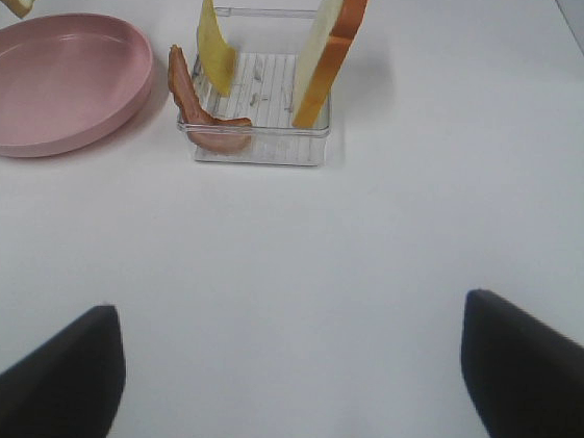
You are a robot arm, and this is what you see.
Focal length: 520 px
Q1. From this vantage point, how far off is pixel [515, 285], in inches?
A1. around 15.7 in

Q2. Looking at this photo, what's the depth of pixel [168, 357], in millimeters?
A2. around 365 mm

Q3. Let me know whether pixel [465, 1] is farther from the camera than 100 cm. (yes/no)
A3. no

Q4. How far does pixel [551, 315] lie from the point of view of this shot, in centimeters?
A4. around 38.4 cm

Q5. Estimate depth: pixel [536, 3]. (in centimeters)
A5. around 63.5 cm

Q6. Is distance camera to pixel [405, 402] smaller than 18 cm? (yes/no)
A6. no

